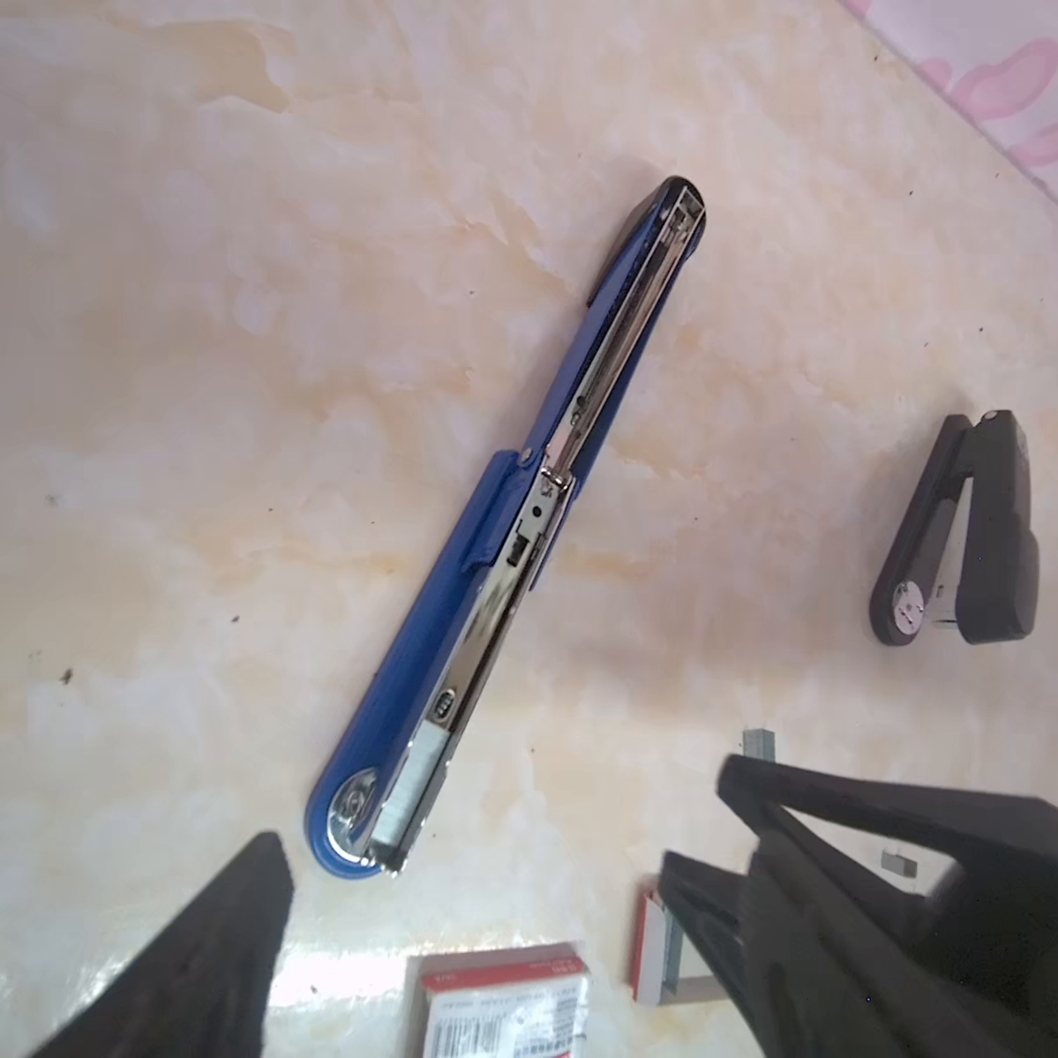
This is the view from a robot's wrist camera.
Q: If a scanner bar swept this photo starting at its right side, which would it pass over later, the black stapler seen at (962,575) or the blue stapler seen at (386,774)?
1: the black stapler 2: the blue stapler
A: 2
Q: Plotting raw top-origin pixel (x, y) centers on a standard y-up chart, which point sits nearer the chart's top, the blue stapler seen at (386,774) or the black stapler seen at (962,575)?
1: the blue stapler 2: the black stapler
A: 1
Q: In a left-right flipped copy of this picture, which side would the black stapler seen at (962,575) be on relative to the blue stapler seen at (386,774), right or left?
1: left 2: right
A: 1
